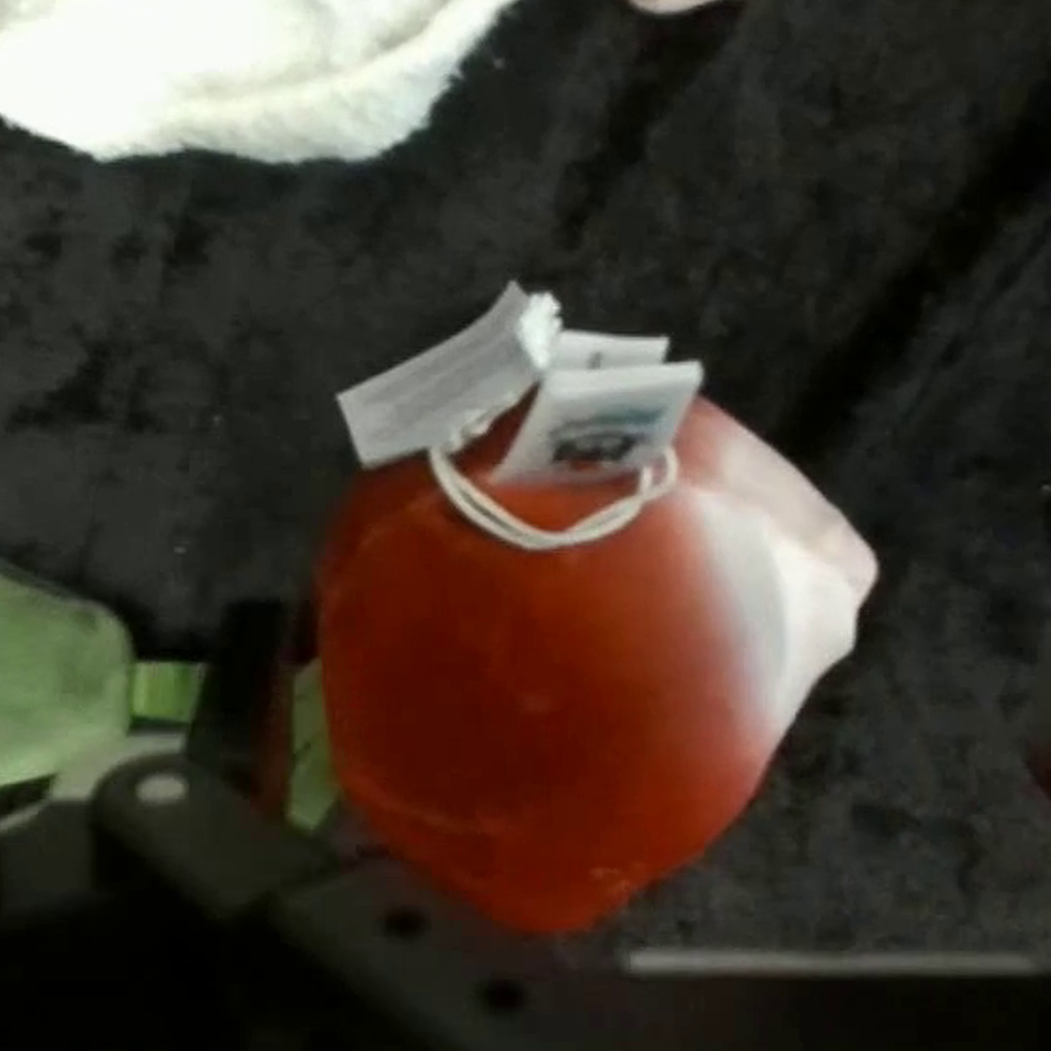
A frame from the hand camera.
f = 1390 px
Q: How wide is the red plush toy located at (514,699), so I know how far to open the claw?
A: 8.9 cm
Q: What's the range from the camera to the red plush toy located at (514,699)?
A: 17.1 cm
